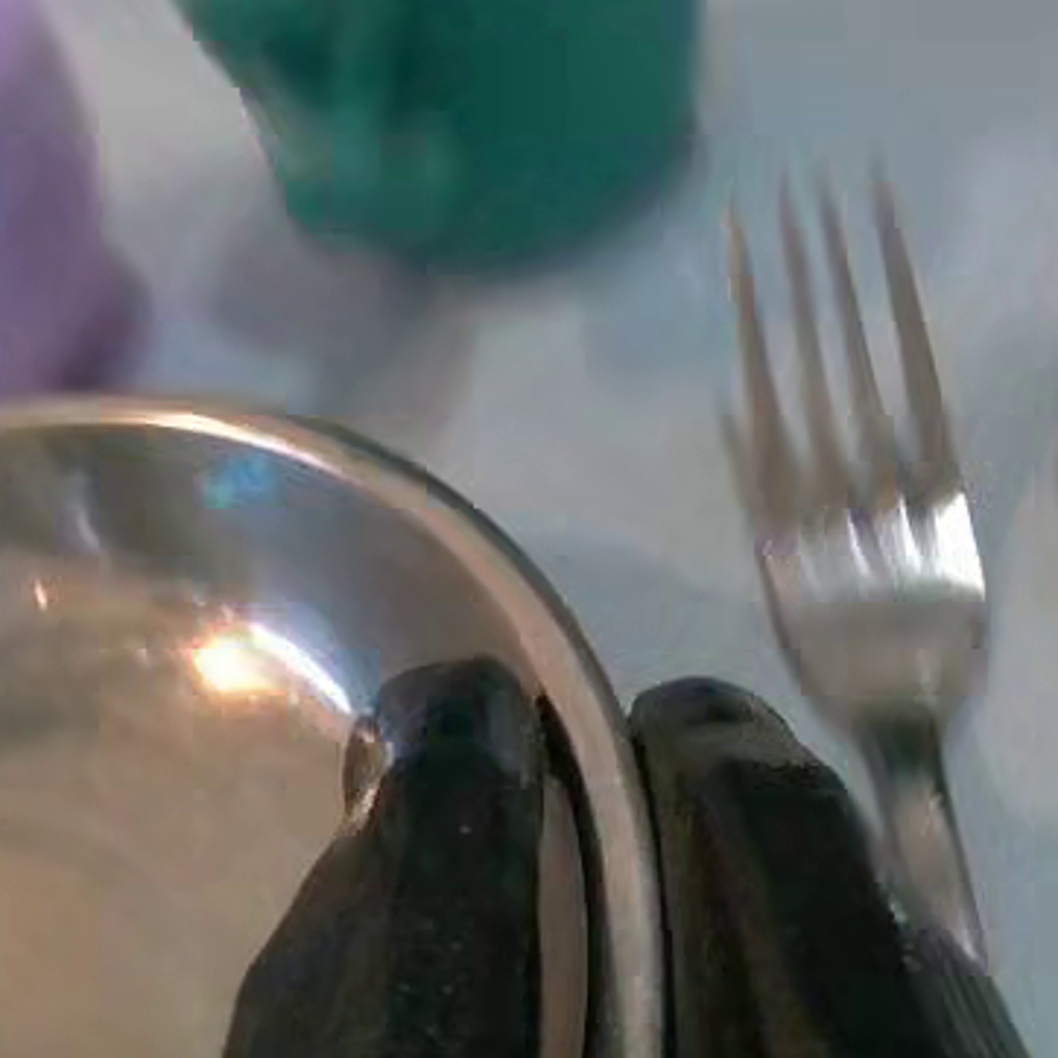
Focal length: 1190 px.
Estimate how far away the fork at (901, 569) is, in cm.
12.9
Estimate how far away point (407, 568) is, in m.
0.126
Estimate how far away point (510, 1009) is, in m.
0.064
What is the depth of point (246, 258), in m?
0.228
